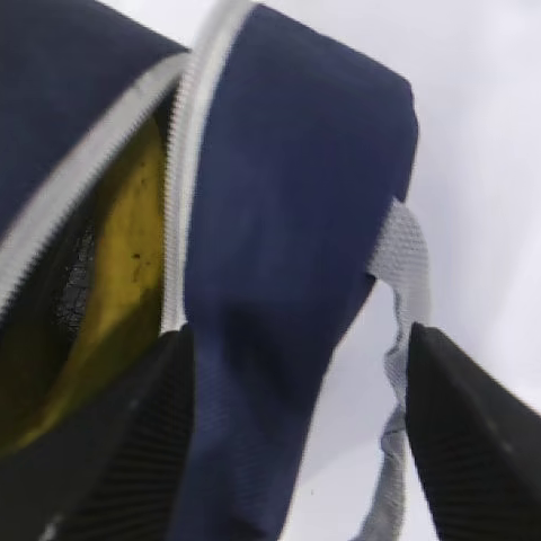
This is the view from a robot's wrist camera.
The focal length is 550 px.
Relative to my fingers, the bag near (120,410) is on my left.
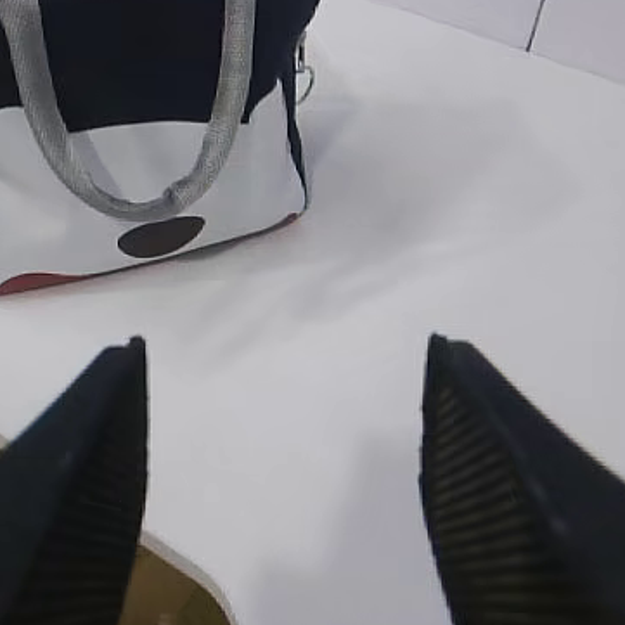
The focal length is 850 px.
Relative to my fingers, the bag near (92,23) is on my left.
